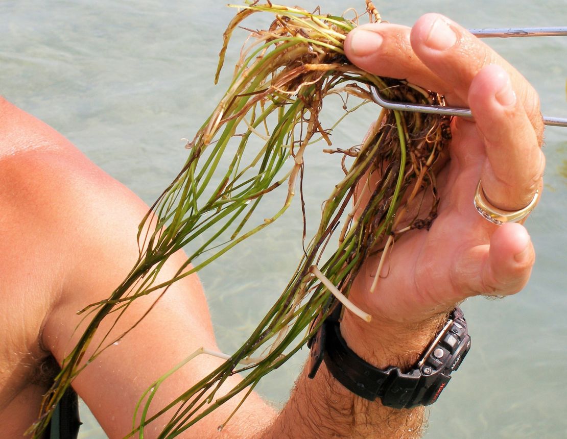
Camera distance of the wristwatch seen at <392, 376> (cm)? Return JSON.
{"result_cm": 45.1}
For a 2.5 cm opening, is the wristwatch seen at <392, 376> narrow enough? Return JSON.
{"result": false}
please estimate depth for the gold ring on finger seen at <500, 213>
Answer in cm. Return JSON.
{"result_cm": 36.0}
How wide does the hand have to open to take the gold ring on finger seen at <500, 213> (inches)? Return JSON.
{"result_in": 0.9}
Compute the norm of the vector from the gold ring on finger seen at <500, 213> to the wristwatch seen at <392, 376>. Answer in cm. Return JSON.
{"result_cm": 12.3}
